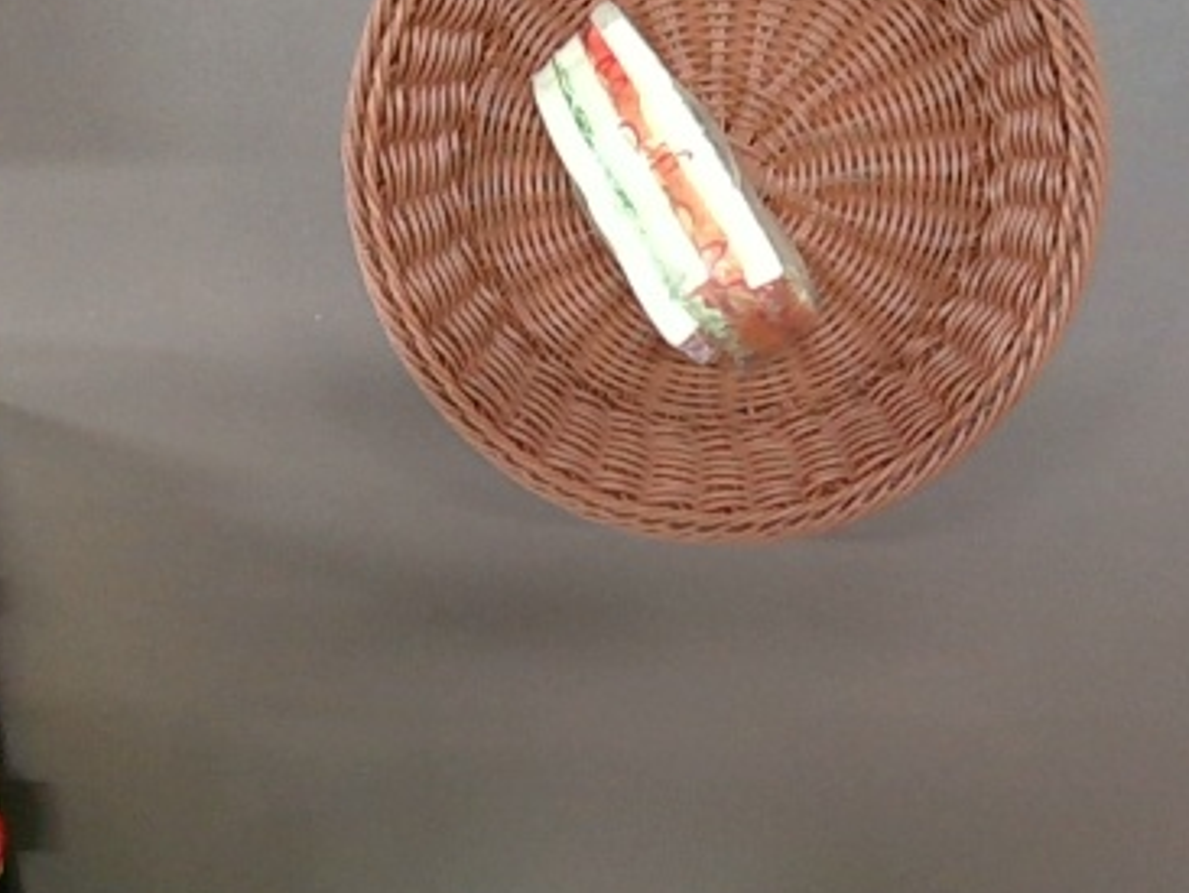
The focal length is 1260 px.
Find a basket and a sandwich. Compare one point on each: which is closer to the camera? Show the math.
Basket: pixel (937, 355), depth ≈ 52.9 cm
Sandwich: pixel (670, 193), depth ≈ 44.2 cm
Compare the depths: 44.2 < 52.9
Closer to the camera: sandwich
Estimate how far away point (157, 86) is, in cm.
53.2
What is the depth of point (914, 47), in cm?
50.2
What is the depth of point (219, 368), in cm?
57.4
